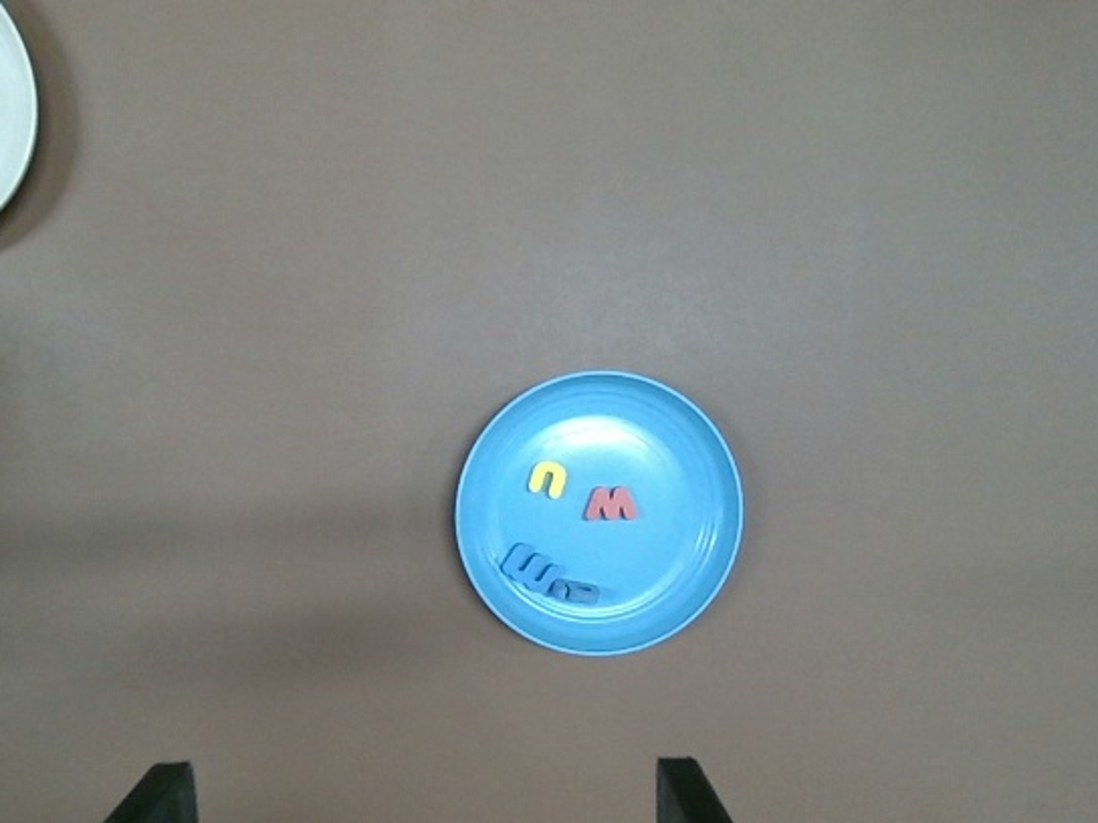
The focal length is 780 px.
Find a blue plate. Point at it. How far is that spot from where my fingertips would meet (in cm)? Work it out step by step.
Where the fingertips would meet: pixel (429, 771), depth ≈ 16.4 cm
Blue plate: pixel (600, 509), depth ≈ 55.4 cm
Forward = object depth − fingertip depth = 55.4 − 16.4 = 39.0 cm
Right of the fingertips ≈ 9.6 cm
Down from the fingertips ≈ -4.4 cm
Straight-line distance = √(forward² + right² + down²) = √(39.0² + 9.6² + (-4.4)²) = 40.4 cm
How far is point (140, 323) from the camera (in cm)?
54.3
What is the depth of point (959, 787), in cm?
58.1
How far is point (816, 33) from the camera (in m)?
0.523
